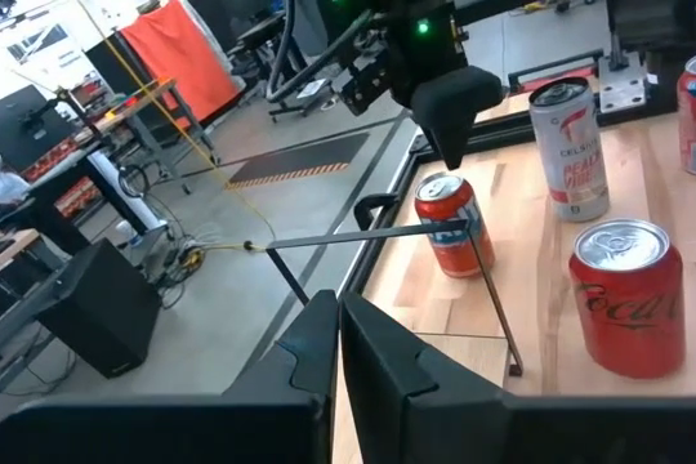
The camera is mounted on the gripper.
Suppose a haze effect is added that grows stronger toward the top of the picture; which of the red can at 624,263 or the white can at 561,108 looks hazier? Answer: the white can
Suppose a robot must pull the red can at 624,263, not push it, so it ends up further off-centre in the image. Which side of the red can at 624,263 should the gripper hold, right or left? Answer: right
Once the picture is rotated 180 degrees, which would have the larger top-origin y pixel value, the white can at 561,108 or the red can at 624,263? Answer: the white can
